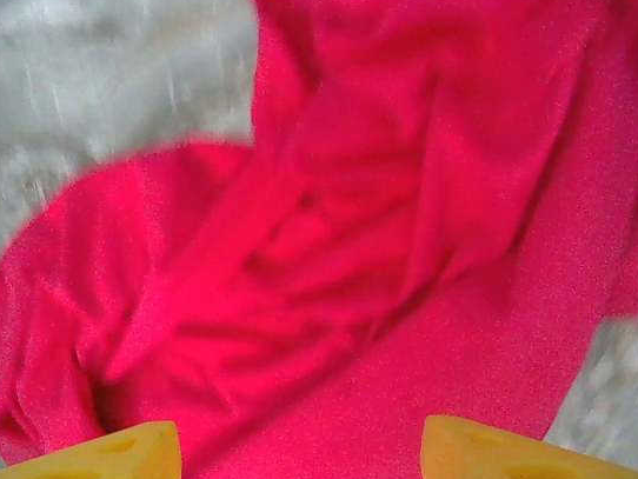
Query: Test item: indicate whether the red fabric at (420, 241) is located left or right of the gripper.
Result: right
Query: How far across, left or right, is the crinkled grey table cover at (47, 80) from the jaws (inches)? Count right as positive.
Result: -7.2
Query: in my own camera frame should I move up or down so I'm pointing straight at the crinkled grey table cover at (47, 80)
Result: up
Query: Find the distance between the crinkled grey table cover at (47, 80) and the camera. In inches, please.
Result: 13.2
